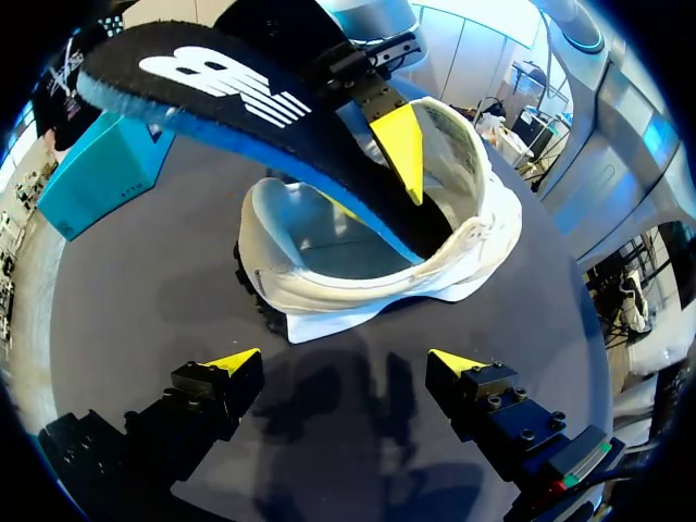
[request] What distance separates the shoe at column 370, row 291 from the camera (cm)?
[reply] 11.9cm
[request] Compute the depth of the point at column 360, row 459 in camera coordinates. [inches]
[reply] 5.5in
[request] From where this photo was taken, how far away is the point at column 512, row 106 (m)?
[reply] 1.559m
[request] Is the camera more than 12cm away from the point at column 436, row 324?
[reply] Yes
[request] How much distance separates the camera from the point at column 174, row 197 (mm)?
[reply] 252mm
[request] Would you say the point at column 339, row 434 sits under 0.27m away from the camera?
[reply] Yes
